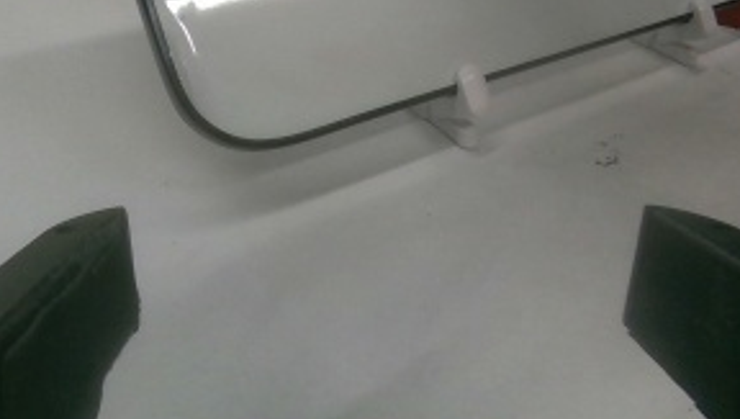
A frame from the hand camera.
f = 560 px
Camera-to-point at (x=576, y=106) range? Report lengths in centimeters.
29.4 centimeters.
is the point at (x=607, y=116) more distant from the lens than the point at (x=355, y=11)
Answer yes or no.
Yes.
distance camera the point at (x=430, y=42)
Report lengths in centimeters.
22.4 centimeters.
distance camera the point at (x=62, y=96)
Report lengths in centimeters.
25.1 centimeters.
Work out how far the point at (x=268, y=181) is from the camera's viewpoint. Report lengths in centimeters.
22.9 centimeters.
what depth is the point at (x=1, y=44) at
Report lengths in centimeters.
27.3 centimeters.
